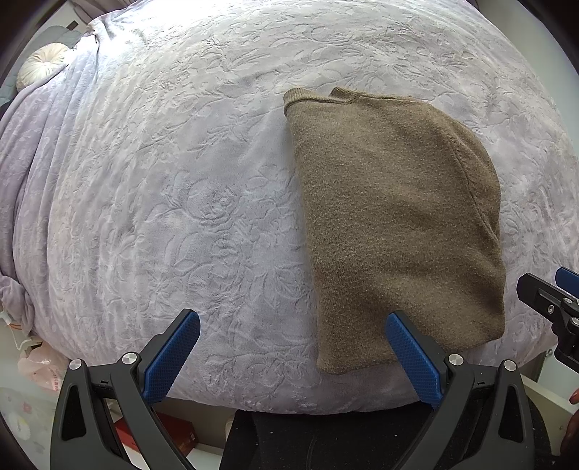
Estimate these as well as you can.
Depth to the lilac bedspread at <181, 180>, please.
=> roughly 32.9 centimetres
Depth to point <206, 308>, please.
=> roughly 29.9 centimetres
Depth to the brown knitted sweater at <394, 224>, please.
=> roughly 25.0 centimetres
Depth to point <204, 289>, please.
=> roughly 30.4 centimetres
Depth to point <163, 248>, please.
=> roughly 32.1 centimetres
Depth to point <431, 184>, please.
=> roughly 24.8 centimetres
